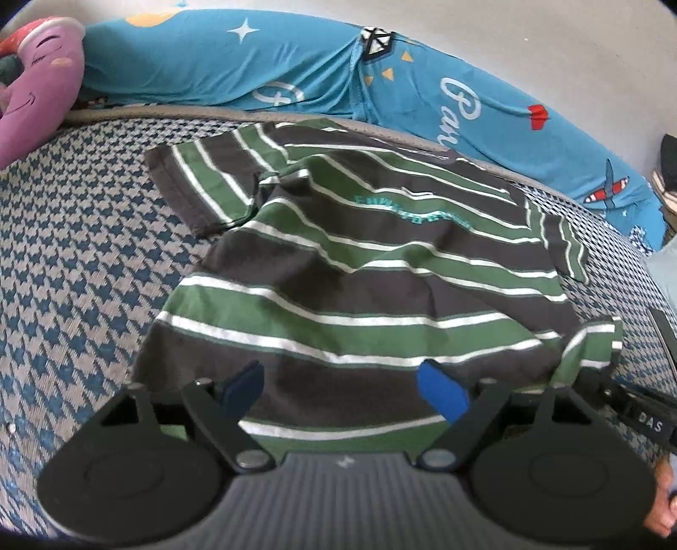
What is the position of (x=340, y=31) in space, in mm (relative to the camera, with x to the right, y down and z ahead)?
(-10, -391, 358)

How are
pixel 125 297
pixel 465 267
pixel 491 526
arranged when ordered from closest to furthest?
pixel 491 526
pixel 125 297
pixel 465 267

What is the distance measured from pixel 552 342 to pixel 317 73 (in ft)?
1.493

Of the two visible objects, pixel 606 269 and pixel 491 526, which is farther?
pixel 606 269

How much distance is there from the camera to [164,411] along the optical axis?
79mm

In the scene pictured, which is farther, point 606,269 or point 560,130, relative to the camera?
point 560,130

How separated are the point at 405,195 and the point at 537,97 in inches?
19.36

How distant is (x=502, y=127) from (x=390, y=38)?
0.247m

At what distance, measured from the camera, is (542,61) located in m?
0.434

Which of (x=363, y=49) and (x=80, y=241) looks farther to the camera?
(x=363, y=49)

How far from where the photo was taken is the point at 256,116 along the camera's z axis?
390 millimetres

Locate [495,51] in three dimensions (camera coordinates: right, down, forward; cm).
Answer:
(28.9, -46.3, 43.2)

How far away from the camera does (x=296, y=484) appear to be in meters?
0.051

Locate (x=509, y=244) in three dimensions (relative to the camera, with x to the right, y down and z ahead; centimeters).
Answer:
(18.6, -5.2, 32.6)

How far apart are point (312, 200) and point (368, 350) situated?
135 mm

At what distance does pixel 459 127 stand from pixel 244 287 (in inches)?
17.83

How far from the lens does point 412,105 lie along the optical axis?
0.427 m

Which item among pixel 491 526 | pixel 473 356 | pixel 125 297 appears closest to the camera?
pixel 491 526

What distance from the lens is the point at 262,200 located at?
23.9 centimetres

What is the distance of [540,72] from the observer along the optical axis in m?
0.451

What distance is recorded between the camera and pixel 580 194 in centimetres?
54.8

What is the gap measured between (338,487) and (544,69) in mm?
765

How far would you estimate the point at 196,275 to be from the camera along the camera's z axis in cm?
18.9
